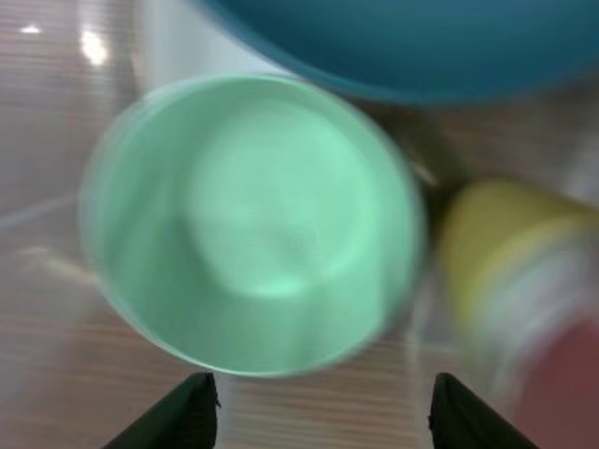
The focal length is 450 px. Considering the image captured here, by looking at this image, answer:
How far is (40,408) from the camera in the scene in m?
0.289

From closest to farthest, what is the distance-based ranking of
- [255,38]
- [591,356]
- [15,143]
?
[591,356] → [255,38] → [15,143]

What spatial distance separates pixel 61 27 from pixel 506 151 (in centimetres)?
21.0

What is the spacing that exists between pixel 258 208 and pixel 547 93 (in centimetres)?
14.5

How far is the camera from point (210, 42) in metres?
0.203

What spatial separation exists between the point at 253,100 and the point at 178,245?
78 mm

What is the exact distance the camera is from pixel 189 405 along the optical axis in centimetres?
7.8

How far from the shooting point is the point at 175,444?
7.2cm

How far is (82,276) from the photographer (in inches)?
9.91

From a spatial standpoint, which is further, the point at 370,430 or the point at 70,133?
the point at 370,430

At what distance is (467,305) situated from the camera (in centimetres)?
14.2

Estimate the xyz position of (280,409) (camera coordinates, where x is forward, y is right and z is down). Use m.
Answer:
(0.277, -0.011, 0.115)

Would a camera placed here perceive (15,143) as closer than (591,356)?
No

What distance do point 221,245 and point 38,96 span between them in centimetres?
10.9

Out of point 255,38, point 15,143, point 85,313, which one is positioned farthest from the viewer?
point 85,313

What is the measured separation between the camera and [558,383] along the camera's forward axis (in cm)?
10.9

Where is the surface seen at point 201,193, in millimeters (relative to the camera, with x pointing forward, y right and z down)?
(224, -47, -15)

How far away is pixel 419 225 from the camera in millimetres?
227

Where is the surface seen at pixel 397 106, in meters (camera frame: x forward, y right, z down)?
(0.207, 0.045, -0.055)

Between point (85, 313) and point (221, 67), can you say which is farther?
point (85, 313)

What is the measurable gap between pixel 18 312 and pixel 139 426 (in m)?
0.236

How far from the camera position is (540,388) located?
0.110 m

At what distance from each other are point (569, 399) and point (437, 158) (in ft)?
0.423
